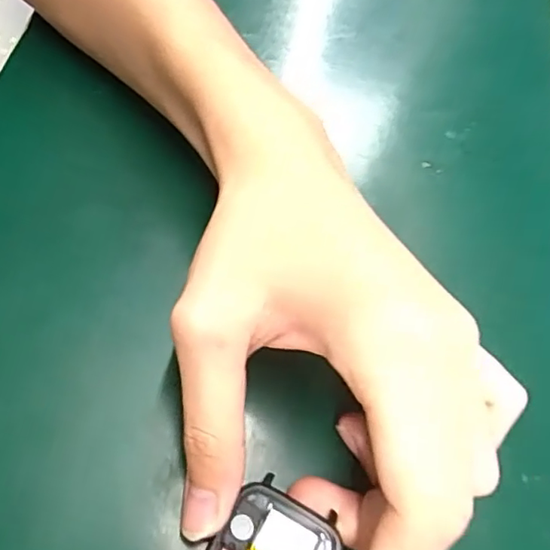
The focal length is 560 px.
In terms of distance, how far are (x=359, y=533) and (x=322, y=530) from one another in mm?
11

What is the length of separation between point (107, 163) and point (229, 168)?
7.9cm

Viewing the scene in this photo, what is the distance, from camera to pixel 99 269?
0.748 feet

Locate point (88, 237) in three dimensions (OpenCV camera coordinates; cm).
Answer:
(-8.2, -1.6, 23.5)

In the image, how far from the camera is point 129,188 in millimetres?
247

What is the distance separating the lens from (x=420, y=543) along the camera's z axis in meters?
0.152

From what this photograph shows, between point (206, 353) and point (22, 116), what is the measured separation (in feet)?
0.573

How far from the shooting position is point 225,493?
0.571ft

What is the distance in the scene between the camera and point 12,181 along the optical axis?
0.243 m

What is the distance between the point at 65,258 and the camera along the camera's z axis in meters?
0.230

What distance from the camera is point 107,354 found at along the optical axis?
0.677ft

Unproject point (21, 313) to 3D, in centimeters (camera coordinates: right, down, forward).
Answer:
(-10.3, 1.6, 21.3)

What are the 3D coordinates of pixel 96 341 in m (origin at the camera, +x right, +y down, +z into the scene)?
(-0.070, 0.026, 0.210)

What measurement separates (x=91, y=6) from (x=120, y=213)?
9.9cm

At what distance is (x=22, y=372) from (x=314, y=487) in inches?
4.43

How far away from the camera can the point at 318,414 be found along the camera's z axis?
8.36 inches

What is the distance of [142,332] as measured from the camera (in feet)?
0.694
